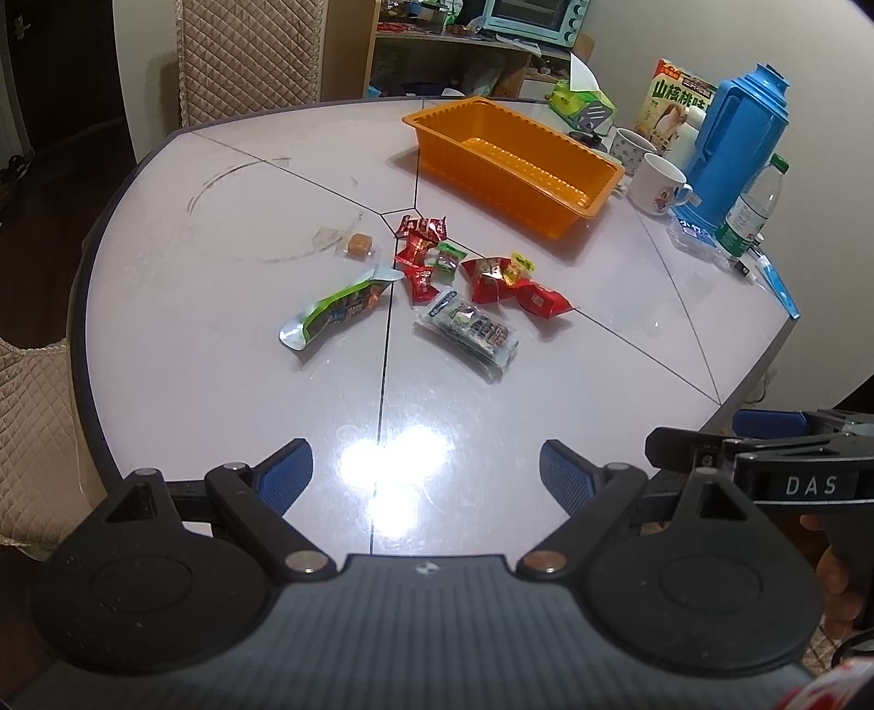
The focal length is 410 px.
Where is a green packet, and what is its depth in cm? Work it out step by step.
Position in the image: (359, 296)
Edge pixels: (281, 341), (399, 271)
Span in the image = √((399 - 281)² + (341 - 271)²) = 137 px
True span ≈ 11.9 cm
Distance = focal length × true span / span in the image = 410 × 11.9 / 137 = 35.6 cm
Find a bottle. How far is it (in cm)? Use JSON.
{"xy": [757, 203], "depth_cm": 45.4}
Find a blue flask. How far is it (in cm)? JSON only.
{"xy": [744, 129], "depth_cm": 44.7}
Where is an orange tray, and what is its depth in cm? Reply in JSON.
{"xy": [526, 183], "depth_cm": 43.4}
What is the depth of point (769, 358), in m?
0.458
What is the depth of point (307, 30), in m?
0.898
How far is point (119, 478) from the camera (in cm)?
23.2
